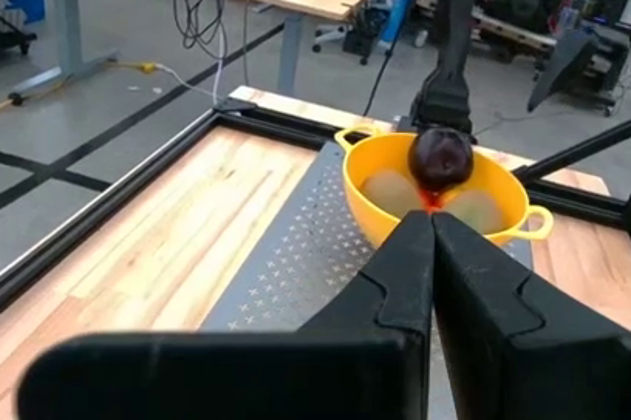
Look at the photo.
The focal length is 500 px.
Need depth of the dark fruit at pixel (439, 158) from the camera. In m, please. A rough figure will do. Close to 0.42m.
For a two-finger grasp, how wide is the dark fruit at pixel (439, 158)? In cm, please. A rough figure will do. Roughly 5cm.
